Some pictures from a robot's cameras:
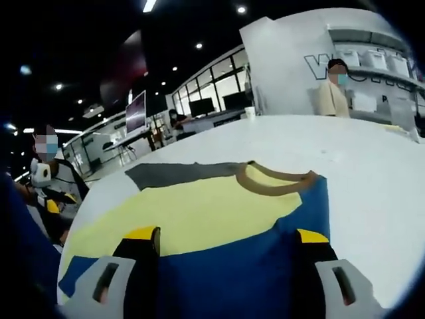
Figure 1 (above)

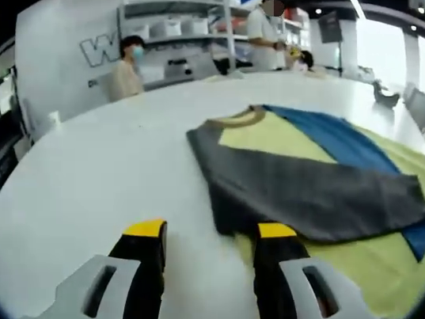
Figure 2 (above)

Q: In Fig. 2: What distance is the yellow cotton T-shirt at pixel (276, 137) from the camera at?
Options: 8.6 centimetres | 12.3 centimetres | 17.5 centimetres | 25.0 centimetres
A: 25.0 centimetres
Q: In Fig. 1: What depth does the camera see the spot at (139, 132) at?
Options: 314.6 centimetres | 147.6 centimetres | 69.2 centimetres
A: 69.2 centimetres
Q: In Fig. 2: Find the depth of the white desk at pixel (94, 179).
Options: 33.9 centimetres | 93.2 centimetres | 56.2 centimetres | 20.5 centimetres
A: 20.5 centimetres
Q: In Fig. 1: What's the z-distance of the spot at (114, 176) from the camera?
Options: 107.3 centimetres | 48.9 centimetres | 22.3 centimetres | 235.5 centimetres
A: 48.9 centimetres
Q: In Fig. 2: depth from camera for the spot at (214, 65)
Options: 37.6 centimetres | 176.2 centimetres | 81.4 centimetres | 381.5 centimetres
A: 176.2 centimetres
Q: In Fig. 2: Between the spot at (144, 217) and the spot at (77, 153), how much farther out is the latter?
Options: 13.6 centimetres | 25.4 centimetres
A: 13.6 centimetres
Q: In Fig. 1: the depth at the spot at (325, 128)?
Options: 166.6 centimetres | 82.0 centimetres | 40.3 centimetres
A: 40.3 centimetres
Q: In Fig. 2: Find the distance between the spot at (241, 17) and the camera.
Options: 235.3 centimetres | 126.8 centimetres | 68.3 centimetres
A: 235.3 centimetres
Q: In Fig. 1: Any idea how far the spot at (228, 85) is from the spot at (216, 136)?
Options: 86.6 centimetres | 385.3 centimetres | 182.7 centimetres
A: 385.3 centimetres
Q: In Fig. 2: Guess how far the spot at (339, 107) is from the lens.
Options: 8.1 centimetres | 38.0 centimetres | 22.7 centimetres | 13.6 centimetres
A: 38.0 centimetres
